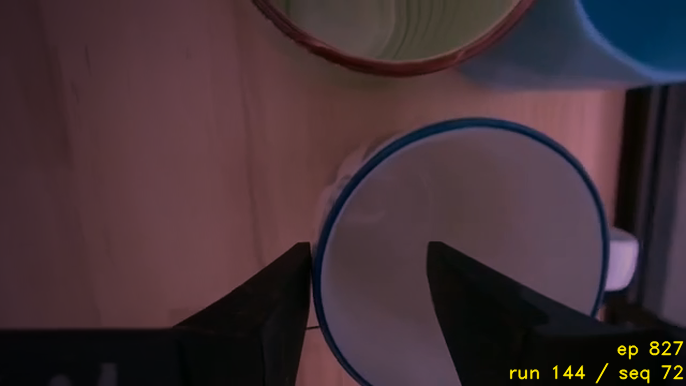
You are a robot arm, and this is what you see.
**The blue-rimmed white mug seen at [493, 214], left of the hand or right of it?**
right

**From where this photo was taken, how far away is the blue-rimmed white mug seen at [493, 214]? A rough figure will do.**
~0.13 m

